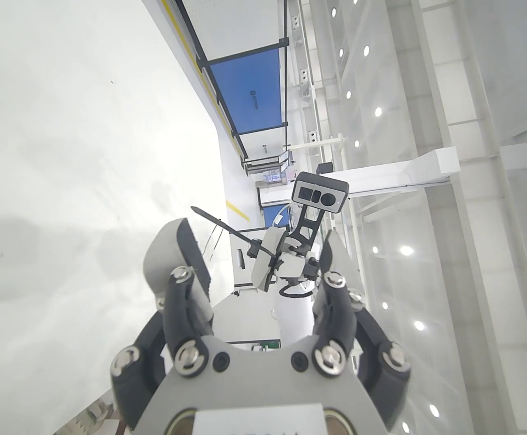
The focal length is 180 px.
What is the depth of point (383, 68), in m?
3.07
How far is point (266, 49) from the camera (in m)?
1.69
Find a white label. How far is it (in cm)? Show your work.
Position in the image: (291, 419)
Opposite edges: (194, 419), (324, 419)
Span in pixels = 324 - 194 = 130 px
True span: about 3.3 cm
Distance = focal length * true span / span in pixels = 180 * 3.3 / 130 = 4.6 cm
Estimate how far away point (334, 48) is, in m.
3.94
